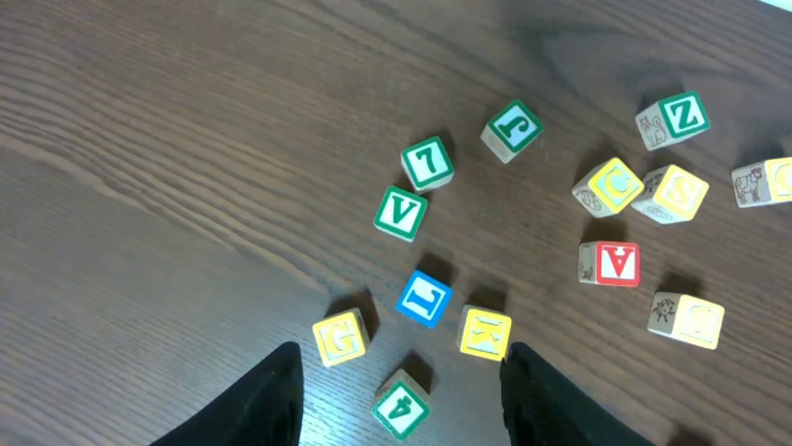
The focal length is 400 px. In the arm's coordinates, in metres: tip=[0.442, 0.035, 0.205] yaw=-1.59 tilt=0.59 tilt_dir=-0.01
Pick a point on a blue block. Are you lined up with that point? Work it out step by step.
Blue block: pixel (425, 297)
Spot straight below the gripper: (399, 308)
Gap right in the picture: about 0.018 m
Gap up in the picture: about 0.007 m
Picture right, in the arm's axes = (cos(yaw), sin(yaw)) = (cos(-1.59), sin(-1.59)) = (-0.019, -1.000)
Picture up, in the arm's axes = (-sin(yaw), cos(yaw)) = (1.000, -0.019)
Move = gap right * picture right + gap up * picture up = 0.018 * (-0.019, -1.000) + 0.007 * (1.000, -0.019) = (0.007, -0.018) m
Target = tip + move = (0.442, 0.035) + (0.007, -0.018) = (0.449, 0.017) m
Distance to move = sqrt(0.007^2 + (-0.018)^2) = 0.019 m
Lined up (within 0.02 m)? 0.019 < 0.02, so yes
